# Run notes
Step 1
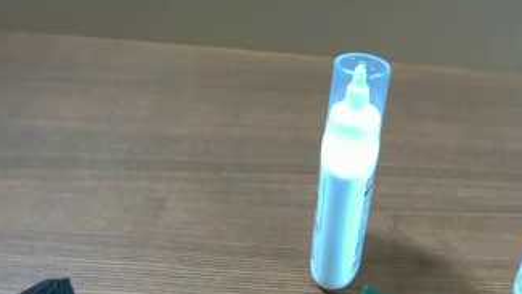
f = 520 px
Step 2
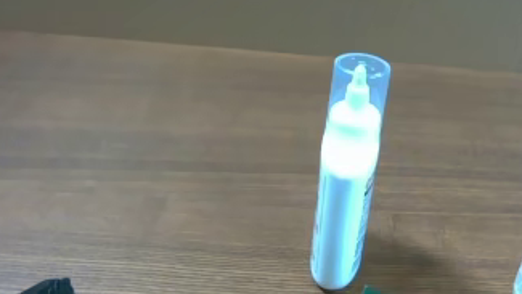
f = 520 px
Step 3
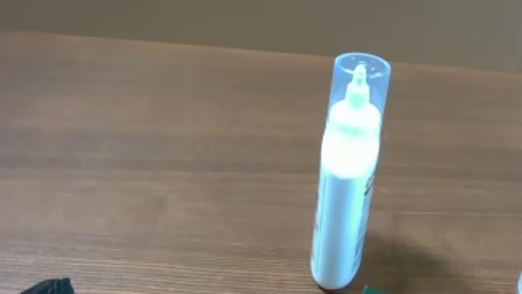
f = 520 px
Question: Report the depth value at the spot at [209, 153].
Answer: 444 millimeters

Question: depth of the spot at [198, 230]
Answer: 364 millimeters

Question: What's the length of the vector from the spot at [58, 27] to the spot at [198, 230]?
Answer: 393 millimeters

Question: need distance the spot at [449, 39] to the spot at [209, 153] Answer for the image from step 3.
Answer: 335 millimeters

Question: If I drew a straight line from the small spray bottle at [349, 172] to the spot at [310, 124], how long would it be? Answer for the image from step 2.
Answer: 223 millimeters

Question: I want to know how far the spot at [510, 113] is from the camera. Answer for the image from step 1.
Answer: 519 millimeters

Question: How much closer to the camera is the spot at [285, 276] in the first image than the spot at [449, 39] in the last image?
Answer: 267 millimeters

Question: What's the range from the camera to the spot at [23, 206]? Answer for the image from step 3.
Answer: 384 millimeters

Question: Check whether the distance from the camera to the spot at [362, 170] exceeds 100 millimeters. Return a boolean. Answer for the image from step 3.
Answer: True

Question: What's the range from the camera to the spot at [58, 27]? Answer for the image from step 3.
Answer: 643 millimeters

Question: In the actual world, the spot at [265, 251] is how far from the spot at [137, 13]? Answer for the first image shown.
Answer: 382 millimeters

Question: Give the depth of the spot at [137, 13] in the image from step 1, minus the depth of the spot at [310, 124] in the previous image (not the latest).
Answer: 135 millimeters

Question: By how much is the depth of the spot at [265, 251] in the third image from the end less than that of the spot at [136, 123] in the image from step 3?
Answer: 131 millimeters

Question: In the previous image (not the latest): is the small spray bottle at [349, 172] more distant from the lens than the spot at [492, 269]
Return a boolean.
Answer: False

